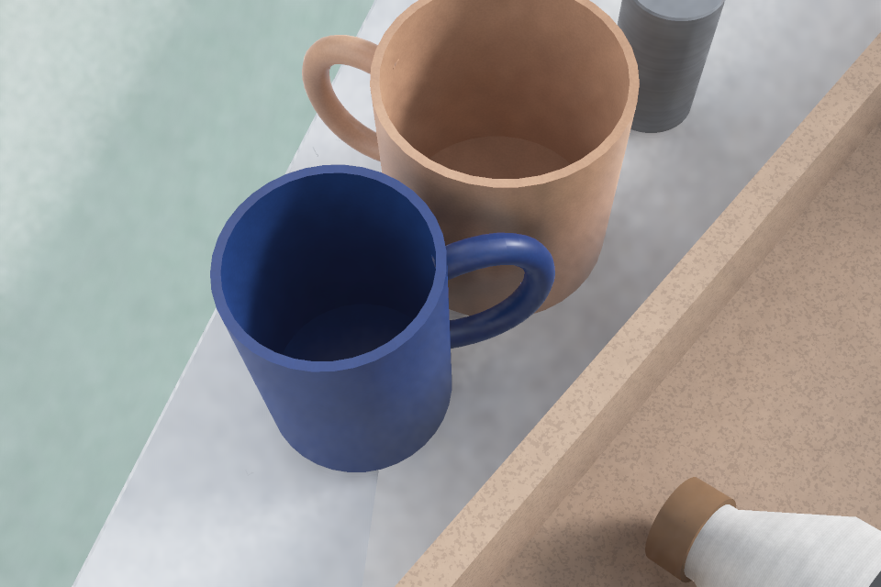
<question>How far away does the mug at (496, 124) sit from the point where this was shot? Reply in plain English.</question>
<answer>Measured from the camera, the mug at (496, 124) is 0.39 m away.</answer>
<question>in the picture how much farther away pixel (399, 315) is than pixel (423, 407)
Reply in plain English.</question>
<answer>In this image, pixel (399, 315) is behind pixel (423, 407) by roughly 0.05 m.</answer>
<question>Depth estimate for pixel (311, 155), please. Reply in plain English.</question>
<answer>The distance between the lens and pixel (311, 155) is 0.41 m.</answer>
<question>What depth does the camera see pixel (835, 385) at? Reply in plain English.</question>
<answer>The distance between the camera and pixel (835, 385) comes out to 0.35 m.</answer>
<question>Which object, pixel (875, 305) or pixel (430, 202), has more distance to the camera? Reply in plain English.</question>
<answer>Of pixel (875, 305) and pixel (430, 202), the one with the larger depth is pixel (875, 305).</answer>
